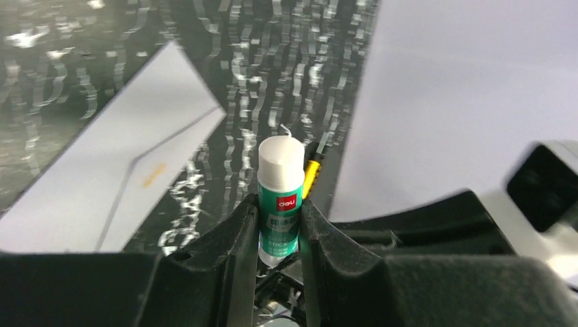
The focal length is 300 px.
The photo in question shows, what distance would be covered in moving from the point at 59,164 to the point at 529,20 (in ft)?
2.567

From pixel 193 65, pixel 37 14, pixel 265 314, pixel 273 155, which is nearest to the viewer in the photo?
pixel 273 155

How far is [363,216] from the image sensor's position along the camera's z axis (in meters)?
0.827

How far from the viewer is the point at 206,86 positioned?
1.090 feet

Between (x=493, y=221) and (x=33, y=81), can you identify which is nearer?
(x=493, y=221)

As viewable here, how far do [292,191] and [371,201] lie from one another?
2.401 feet

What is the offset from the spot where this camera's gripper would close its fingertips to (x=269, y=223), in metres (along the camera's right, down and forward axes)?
(-0.004, 0.008, -0.018)

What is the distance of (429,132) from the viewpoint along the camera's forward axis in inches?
27.34

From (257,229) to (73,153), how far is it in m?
0.195

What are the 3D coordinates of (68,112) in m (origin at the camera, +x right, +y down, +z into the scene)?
(-0.168, -0.042, 0.228)

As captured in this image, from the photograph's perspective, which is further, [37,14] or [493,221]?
[37,14]

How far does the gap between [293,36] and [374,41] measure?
0.360 meters

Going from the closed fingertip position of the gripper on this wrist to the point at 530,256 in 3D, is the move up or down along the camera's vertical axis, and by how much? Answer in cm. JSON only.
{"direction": "down", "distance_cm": 3.2}

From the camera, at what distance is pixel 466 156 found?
662 millimetres

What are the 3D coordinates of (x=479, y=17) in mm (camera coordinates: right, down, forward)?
(404, -308, 600)

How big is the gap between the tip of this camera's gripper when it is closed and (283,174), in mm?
39

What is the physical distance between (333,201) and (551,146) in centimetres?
71.4

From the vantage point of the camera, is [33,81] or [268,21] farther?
[268,21]

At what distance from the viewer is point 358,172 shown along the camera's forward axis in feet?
2.662

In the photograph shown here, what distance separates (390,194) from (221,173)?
52.7 centimetres

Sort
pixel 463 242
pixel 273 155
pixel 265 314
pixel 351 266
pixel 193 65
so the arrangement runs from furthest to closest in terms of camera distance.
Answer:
pixel 265 314, pixel 193 65, pixel 463 242, pixel 273 155, pixel 351 266

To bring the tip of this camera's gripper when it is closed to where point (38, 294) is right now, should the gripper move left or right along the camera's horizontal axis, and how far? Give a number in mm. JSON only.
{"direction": "left", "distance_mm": 23}

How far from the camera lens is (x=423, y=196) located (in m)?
0.730

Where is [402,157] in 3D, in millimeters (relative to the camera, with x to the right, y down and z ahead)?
(299, -22, 739)

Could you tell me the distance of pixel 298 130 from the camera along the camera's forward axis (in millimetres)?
536

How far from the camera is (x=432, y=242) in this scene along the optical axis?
0.548 ft

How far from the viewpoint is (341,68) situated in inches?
23.72
